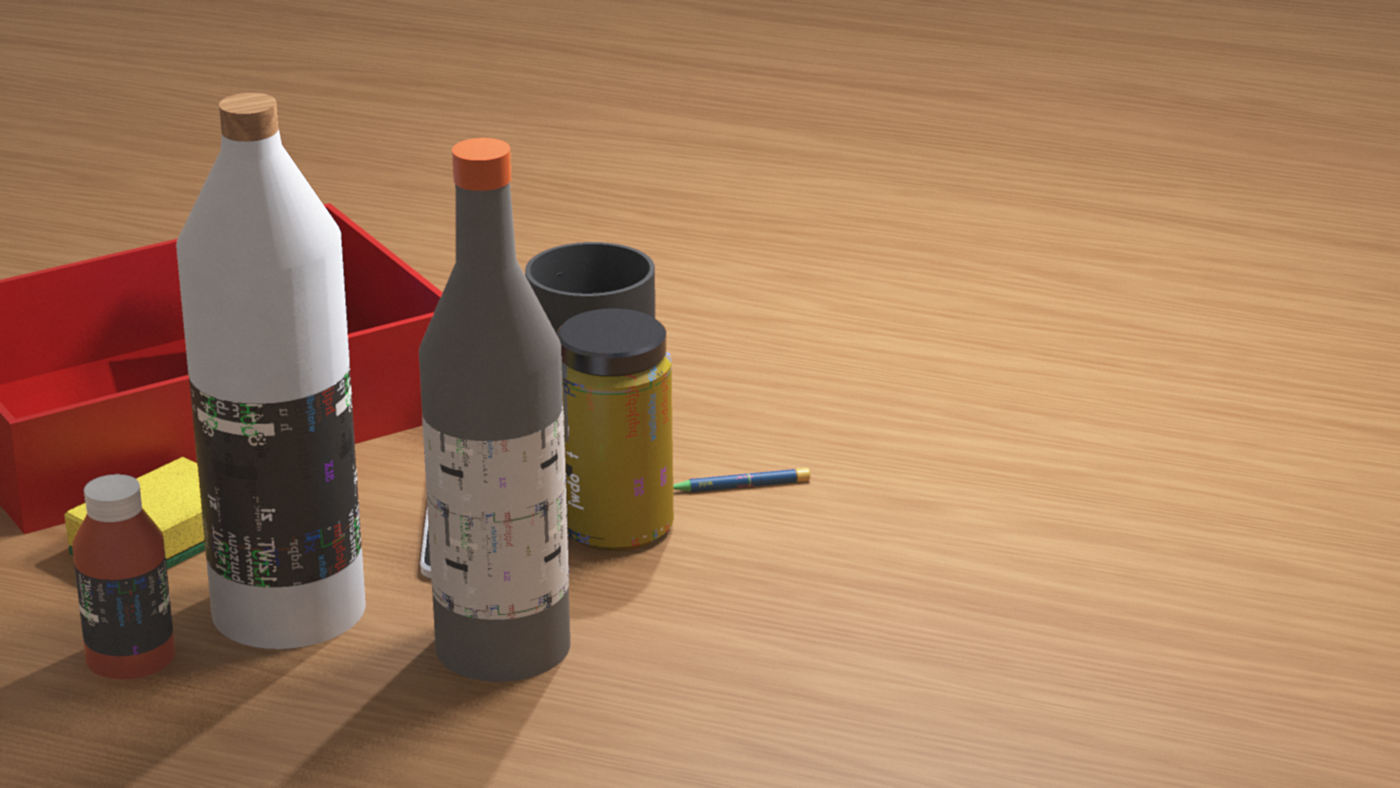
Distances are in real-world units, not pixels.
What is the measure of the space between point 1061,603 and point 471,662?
1.123ft

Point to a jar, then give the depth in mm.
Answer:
(617, 428), 1755 mm

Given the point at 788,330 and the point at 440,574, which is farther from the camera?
the point at 788,330

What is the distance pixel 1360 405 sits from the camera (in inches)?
77.13

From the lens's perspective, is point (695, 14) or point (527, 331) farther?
point (695, 14)

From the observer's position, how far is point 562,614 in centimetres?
167.9

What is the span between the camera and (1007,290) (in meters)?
2.120

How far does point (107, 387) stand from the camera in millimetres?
1991

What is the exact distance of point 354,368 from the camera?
1.900 metres

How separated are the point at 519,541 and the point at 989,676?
0.271 meters

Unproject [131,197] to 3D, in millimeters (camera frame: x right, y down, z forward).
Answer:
(-428, -148, 2281)

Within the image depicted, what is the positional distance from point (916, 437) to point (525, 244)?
0.404 metres

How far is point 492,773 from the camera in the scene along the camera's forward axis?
1.591 metres

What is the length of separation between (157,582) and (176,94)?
2.915 feet

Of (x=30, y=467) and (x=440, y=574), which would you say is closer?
(x=440, y=574)

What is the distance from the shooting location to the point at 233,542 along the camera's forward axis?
1679mm

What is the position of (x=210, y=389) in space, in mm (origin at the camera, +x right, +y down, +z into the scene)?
(-265, -2, 1640)

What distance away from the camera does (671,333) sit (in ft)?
6.769
